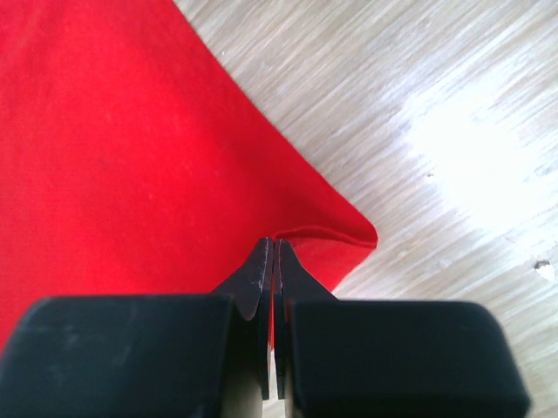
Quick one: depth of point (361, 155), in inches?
8.4 inches
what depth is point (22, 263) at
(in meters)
0.284 meters
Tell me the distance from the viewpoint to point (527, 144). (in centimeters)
19.4 centimeters
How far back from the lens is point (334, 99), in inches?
8.2 inches
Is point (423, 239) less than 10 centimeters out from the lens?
no
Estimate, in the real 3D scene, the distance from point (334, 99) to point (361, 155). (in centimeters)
3.8 centimeters
